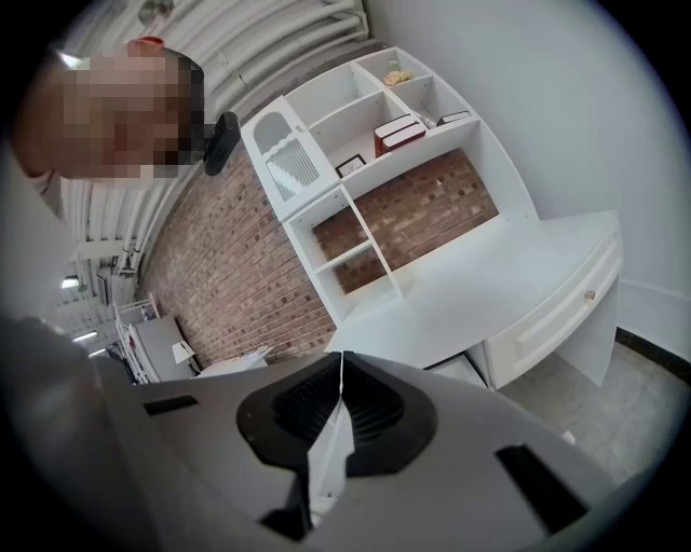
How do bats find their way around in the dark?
Many bats make high-pitched calls and listen for the echoes.
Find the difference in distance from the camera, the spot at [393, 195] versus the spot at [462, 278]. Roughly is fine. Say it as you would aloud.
thirty-five centimetres
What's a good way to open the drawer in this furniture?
Hold its knob and pull it gently straight out.
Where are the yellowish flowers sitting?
on an upper shelf
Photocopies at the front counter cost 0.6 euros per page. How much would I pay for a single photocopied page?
0.6 euros
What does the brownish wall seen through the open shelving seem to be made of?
brick
